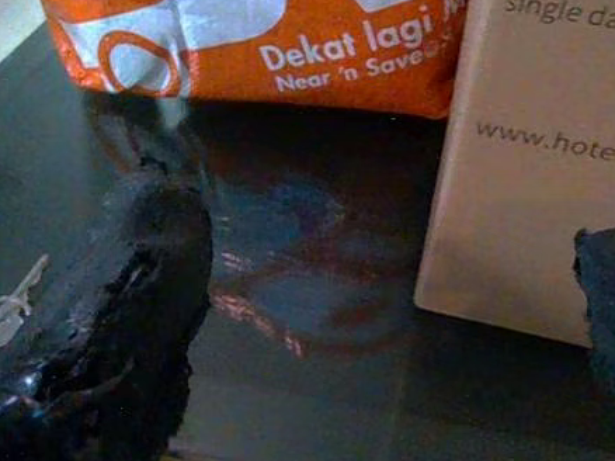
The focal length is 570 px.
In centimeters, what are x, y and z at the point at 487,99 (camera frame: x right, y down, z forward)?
(5.9, -4.3, 17.5)

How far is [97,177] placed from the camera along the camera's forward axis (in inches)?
13.75

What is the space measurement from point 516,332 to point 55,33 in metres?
0.344

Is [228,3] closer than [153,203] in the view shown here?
No

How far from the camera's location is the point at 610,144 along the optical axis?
6.78 inches

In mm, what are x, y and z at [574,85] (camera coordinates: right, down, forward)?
(81, -44, 161)

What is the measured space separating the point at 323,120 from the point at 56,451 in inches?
12.88

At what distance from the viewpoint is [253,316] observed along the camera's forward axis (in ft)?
0.928

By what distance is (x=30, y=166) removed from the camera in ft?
1.185

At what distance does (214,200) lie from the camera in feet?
1.099

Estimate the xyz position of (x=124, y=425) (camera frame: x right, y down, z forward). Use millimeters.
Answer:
(-21, 22, 69)

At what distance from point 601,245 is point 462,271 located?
15.8 centimetres

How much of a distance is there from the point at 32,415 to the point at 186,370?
2.6cm

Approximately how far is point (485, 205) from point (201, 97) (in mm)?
221

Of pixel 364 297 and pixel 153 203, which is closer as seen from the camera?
pixel 153 203

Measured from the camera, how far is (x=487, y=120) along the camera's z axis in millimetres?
181

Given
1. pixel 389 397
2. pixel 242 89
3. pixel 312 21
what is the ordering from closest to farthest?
pixel 389 397 → pixel 312 21 → pixel 242 89

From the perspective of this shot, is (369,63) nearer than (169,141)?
Yes

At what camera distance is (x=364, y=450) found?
0.791 feet

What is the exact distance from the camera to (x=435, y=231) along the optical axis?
23.2 cm

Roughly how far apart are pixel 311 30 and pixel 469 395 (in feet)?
0.667

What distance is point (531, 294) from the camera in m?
0.241

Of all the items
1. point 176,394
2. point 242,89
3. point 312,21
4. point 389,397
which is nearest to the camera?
point 176,394
